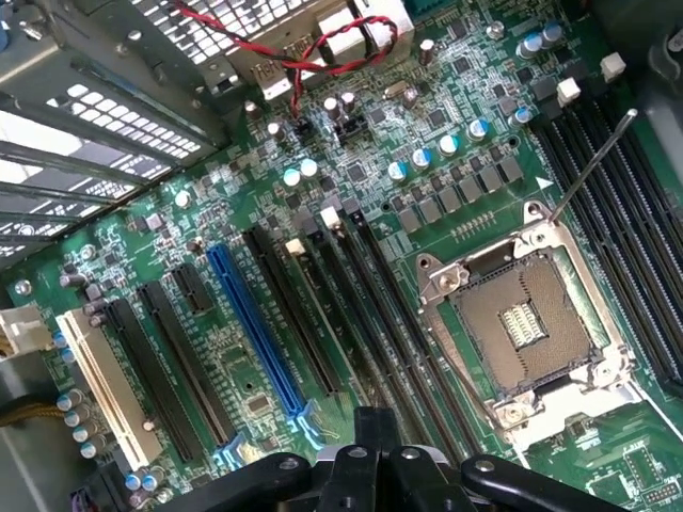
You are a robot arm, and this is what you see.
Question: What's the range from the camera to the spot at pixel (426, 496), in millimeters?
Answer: 79 mm.

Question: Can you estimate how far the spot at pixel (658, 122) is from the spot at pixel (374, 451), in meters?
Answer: 0.196 m.

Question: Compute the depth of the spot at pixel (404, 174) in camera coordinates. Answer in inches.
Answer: 7.7 in.

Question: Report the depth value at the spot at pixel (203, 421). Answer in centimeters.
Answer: 20.8 cm.

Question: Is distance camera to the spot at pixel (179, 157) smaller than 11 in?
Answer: Yes.

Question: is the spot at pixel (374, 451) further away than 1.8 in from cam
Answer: Yes.

